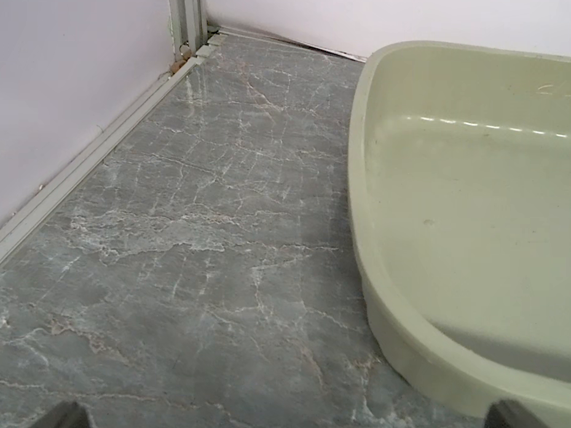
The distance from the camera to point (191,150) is 31.2 cm.
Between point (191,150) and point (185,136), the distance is 1.8 cm.
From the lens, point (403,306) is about 15.8 cm away.
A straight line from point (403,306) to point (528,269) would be 14.1 cm long.
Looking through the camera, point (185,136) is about 32.2 cm away.
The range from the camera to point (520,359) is 21.7 cm.
